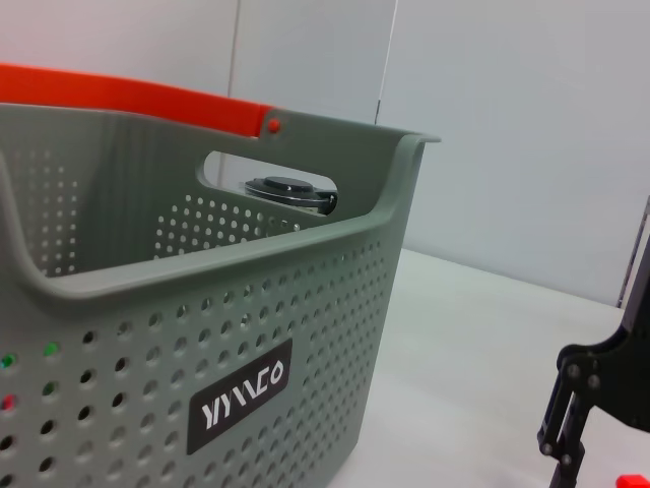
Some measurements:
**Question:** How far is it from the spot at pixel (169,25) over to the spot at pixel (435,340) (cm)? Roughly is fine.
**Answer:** 36 cm

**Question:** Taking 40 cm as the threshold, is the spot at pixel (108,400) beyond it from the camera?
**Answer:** no

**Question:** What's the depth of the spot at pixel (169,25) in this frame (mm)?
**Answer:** Around 513 mm.

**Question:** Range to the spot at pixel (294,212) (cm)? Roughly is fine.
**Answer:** Roughly 41 cm.

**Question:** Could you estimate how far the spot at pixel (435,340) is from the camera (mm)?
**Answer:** About 583 mm.

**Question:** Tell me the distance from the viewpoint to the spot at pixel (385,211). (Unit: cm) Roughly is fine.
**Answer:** The spot at pixel (385,211) sits about 28 cm away.

